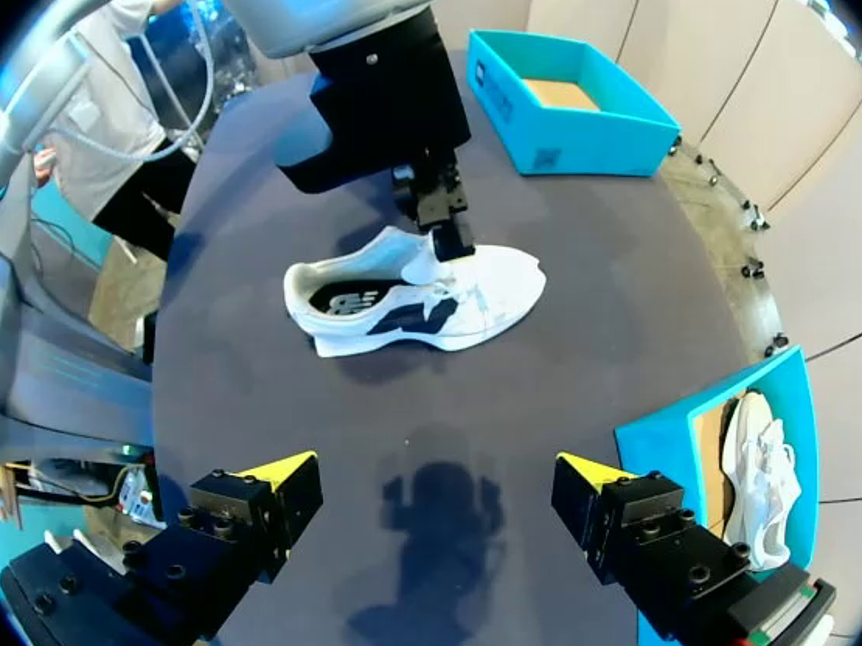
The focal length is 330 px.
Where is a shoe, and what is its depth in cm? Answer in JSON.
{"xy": [490, 298], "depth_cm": 33.2}
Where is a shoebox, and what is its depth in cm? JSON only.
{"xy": [566, 112], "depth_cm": 35.1}
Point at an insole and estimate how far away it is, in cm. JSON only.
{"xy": [342, 298], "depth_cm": 35.9}
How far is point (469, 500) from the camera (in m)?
0.33
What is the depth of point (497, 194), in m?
0.46
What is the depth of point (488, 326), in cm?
36.0
